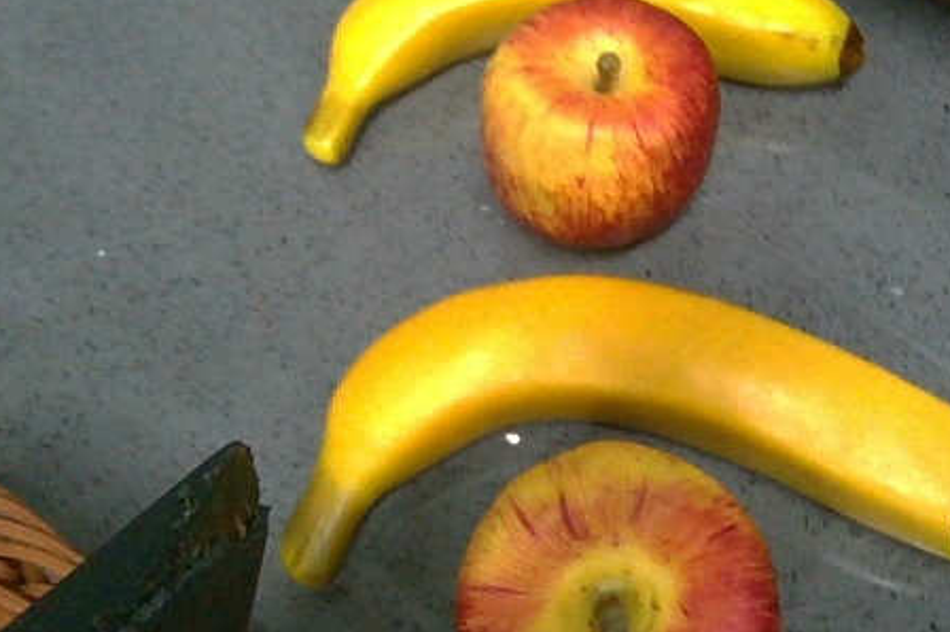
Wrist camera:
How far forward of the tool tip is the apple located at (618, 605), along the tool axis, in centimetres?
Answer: The apple located at (618, 605) is 3.1 cm ahead.
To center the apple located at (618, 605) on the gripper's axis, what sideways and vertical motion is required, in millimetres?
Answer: Shift 11 mm to the right and 67 mm down.
